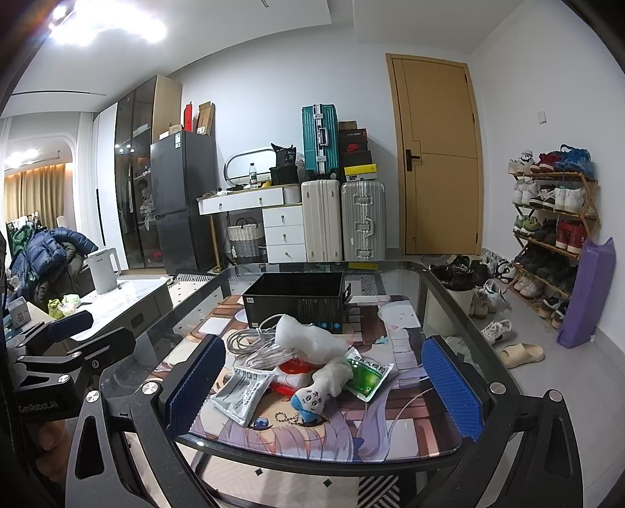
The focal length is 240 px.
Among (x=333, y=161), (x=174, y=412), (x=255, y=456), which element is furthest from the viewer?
(x=333, y=161)

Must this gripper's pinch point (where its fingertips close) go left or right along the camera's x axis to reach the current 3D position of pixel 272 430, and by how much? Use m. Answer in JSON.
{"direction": "left", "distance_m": 0.059}

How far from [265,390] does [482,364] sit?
32.1 centimetres

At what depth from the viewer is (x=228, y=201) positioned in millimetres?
1894

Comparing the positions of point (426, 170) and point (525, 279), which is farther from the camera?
point (426, 170)

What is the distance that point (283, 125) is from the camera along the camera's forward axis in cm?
205.4

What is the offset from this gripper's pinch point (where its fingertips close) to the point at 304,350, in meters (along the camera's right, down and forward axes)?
(-0.025, 0.058, 0.144)

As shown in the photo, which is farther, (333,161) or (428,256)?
(428,256)

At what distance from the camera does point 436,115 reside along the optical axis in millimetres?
1820

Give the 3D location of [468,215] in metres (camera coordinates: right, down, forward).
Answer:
(1.495, -0.578, 2.116)

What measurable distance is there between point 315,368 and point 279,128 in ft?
7.859

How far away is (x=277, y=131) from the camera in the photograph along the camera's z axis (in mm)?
2082

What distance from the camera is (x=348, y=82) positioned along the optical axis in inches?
71.94

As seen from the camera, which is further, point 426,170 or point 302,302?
point 426,170

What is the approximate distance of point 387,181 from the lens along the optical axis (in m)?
2.141

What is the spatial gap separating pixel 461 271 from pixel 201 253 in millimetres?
2170

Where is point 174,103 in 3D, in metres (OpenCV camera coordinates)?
(-1.790, -1.997, 1.903)

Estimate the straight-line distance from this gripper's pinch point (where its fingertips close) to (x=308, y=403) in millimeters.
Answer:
153

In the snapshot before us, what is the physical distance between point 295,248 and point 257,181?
66.7 cm

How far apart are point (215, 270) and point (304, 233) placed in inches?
38.83

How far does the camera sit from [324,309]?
392 millimetres

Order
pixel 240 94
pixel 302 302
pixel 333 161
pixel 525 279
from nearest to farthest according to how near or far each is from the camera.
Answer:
pixel 302 302
pixel 525 279
pixel 333 161
pixel 240 94

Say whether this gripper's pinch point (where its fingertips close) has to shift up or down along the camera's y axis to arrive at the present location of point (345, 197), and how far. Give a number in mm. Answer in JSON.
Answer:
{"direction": "up", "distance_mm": 593}

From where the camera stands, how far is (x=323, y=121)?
163.4 centimetres

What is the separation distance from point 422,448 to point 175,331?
1.559ft

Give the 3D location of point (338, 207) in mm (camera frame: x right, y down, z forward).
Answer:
(114, -493, 1816)

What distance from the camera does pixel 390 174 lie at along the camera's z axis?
211.1cm
